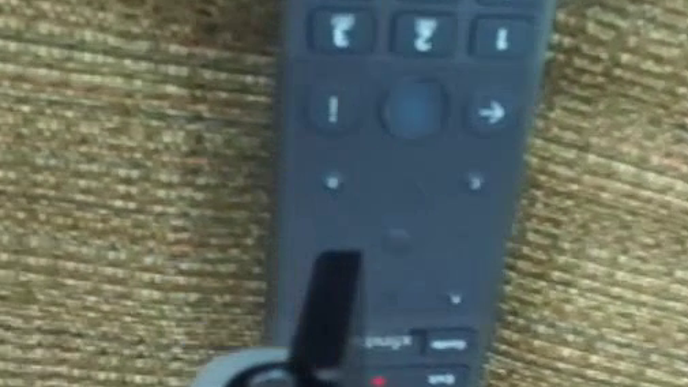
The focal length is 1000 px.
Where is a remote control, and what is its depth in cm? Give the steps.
Location: (427, 6)
Endpoints: (283, 53), (543, 67)
Size in the image = sqrt((543 - 283)^2 + (67 - 53)^2) = 260 px
Physical size ≈ 4.4 cm
Distance from the camera = focal length * physical size / size in the image = 1000 * 4.4 / 260 = 16.9 cm
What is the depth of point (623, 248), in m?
0.213
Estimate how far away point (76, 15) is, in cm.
16.9
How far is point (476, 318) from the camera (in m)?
0.195
